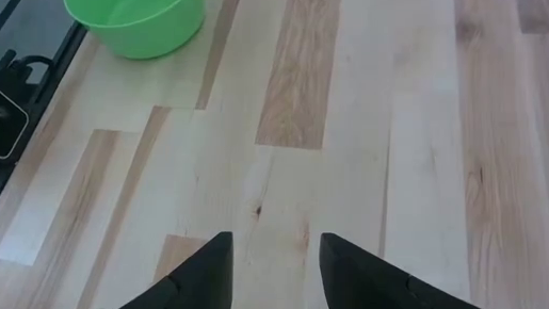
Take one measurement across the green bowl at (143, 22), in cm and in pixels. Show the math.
Real size ≈ 9.3 cm
Edge pixels: (83, 25), (200, 25)
Apparent size = 200 - 83 = 117 px
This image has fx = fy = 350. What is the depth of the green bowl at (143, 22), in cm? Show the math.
Distance = focal length * real size / apparent size = 350 * 9.3 / 117 = 27.8 cm
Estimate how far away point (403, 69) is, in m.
0.26
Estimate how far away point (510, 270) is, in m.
0.19
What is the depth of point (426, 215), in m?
0.21
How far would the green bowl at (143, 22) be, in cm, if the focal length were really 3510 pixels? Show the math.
Distance = focal length * real size / apparent size = 3510 * 9.3 / 117 = 279.0 cm
